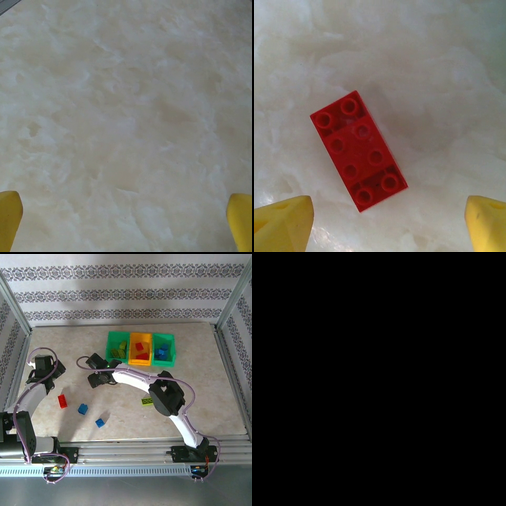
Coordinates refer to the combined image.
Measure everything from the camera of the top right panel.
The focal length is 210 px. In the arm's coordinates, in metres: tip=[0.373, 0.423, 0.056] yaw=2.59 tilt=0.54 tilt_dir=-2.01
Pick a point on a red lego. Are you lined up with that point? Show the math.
Red lego: at (358, 149)
Going straight down, the gripper lands at: (392, 195)
Gap right in the image: about -0.019 m
Gap up in the image: about 0.026 m
Image right, in the arm's axes = (cos(yaw), sin(yaw)) = (cos(2.59), sin(2.59)) = (-0.852, 0.524)
Image up, in the arm's axes = (-sin(yaw), cos(yaw)) = (-0.524, -0.852)
Move = gap right * image right + gap up * image up = -0.019 * (-0.852, 0.524) + 0.026 * (-0.524, -0.852) = (0.003, -0.032) m
Target = tip + move = (0.373, 0.423) + (0.003, -0.032) = (0.376, 0.391) m
Length of the move = sqrt(0.003^2 + (-0.032)^2) = 0.032 m
Lined up (within 0.02 m)? 0.032 >= 0.02, so no
